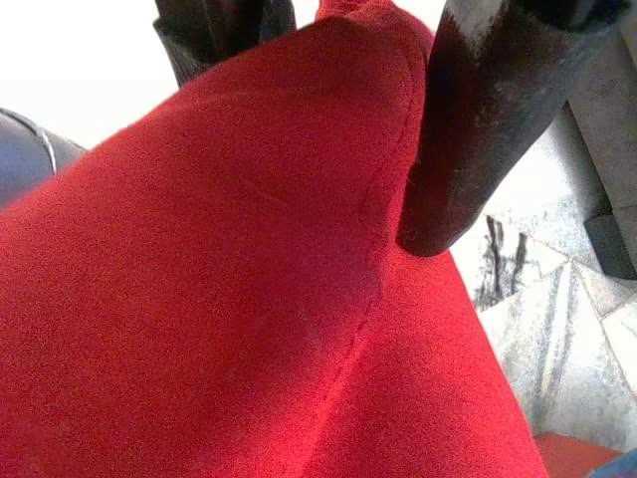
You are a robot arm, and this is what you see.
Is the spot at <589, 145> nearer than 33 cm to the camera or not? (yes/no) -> No
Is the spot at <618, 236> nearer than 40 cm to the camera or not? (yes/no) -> No
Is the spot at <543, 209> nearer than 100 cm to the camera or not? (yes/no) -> Yes
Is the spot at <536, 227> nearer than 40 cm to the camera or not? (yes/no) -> No
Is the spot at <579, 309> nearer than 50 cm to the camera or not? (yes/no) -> No
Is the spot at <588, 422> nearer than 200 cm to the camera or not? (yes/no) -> Yes
